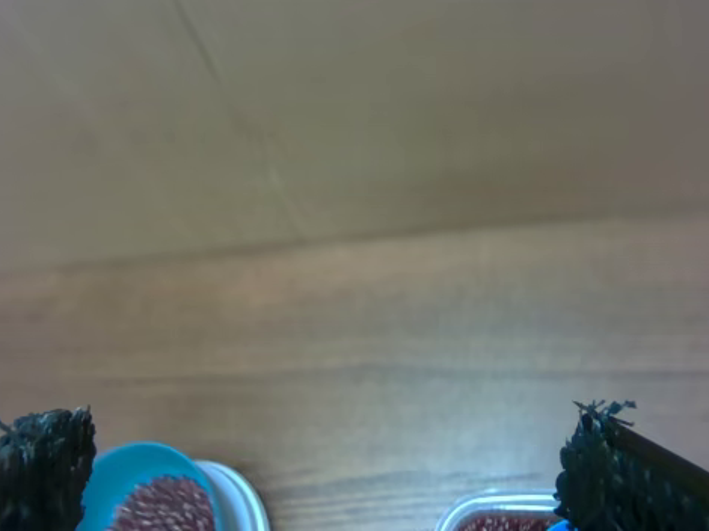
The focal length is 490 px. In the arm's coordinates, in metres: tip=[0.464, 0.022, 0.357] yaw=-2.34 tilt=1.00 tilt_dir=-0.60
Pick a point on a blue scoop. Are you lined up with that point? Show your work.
Blue scoop: at (139, 462)
Going straight down, the gripper lands at: (451, 527)
Gap right in the picture ~ -0.252 m
Gap up in the picture ~ 0.047 m
Picture right, in the arm's axes = (cos(yaw), sin(yaw)) = (cos(-2.34), sin(-2.34)) = (-0.696, -0.718)
Picture up, in the arm's axes = (-sin(yaw), cos(yaw)) = (0.718, -0.696)
Move = gap right * picture right + gap up * picture up = -0.252 * (-0.696, -0.718) + 0.047 * (0.718, -0.696) = (0.209, 0.148) m
Goal = tip + move = (0.464, 0.022) + (0.209, 0.148) = (0.673, 0.170) m
Distance to move = sqrt(0.209**2 + 0.148**2) = 0.256 m
Lined up (within 0.02 m)? 0.256 >= 0.02, so no
